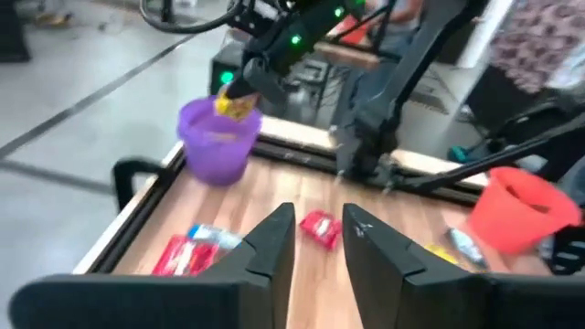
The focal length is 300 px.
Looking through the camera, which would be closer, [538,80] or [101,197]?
[101,197]

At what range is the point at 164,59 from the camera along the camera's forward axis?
3107mm

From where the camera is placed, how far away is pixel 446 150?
9.131 feet

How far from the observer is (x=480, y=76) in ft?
11.577

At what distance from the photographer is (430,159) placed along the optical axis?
79.1cm

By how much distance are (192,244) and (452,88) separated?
14.002ft

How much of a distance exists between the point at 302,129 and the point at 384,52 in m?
1.128

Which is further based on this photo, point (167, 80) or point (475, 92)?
point (475, 92)

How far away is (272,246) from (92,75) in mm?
3129

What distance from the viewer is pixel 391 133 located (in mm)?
569

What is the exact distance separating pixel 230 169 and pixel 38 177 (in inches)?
62.96

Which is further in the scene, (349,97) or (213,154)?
(349,97)

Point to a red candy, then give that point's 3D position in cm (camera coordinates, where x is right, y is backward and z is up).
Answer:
(319, 228), at (4.3, -50.5, -10.4)

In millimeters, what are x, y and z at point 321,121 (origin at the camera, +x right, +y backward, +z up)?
(237, -2614, 405)

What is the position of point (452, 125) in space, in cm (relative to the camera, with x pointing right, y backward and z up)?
(176.9, -330.6, 46.5)

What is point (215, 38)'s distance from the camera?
4.011 metres

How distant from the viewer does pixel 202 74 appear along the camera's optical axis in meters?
3.036

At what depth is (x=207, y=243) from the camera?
1.436 ft
